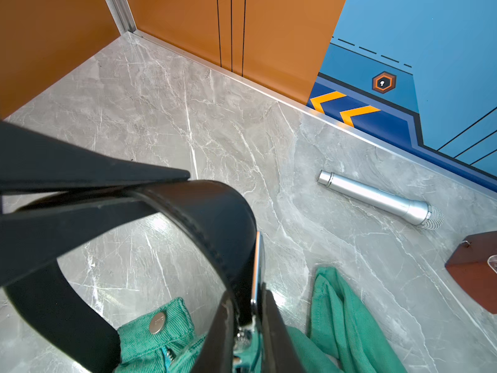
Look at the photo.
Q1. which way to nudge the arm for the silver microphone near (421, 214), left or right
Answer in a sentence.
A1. Relative to my fingers, the silver microphone near (421, 214) is on my right.

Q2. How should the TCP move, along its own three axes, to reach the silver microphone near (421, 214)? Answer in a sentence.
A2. The gripper should go 32.3 cm right, 13.9 cm down and 26.6 cm forward.

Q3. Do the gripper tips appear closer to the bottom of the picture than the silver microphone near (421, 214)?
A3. Yes.

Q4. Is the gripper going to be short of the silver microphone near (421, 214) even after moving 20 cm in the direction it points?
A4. yes

